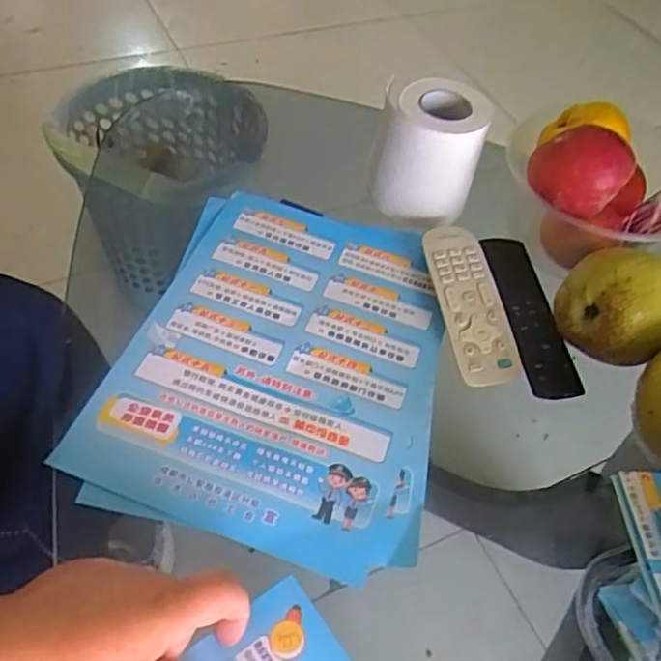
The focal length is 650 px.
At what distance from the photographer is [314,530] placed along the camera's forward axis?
1.302 ft

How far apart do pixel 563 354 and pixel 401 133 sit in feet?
0.705

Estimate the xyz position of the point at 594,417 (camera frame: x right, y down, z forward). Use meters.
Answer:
(0.376, 0.124, 0.923)

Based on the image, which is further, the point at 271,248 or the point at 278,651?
the point at 271,248

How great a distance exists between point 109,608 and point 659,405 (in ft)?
1.115

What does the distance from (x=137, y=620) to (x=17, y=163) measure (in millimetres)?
1028

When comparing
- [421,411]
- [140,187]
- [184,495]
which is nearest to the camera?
[184,495]

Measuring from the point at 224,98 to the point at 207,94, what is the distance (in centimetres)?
2.5

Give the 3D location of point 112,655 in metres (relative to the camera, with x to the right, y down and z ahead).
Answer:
(-0.095, 0.142, 0.284)

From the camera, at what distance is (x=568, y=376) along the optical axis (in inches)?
18.69

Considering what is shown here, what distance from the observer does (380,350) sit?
48.8cm

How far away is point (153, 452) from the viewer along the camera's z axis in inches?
16.47

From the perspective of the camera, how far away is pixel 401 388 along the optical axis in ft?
1.533

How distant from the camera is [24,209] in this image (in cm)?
102.4

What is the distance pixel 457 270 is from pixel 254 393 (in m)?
0.190

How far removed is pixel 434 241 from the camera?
53.2cm

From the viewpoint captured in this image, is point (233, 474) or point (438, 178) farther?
point (438, 178)

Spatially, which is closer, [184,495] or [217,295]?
[184,495]

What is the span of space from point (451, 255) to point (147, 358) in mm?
248

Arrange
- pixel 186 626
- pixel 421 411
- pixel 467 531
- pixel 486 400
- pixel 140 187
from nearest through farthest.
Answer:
1. pixel 186 626
2. pixel 421 411
3. pixel 140 187
4. pixel 467 531
5. pixel 486 400

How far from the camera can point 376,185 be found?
22.74 inches

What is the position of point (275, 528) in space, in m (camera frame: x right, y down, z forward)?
(-0.033, 0.121, 0.396)

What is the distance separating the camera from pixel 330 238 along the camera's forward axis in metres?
0.559
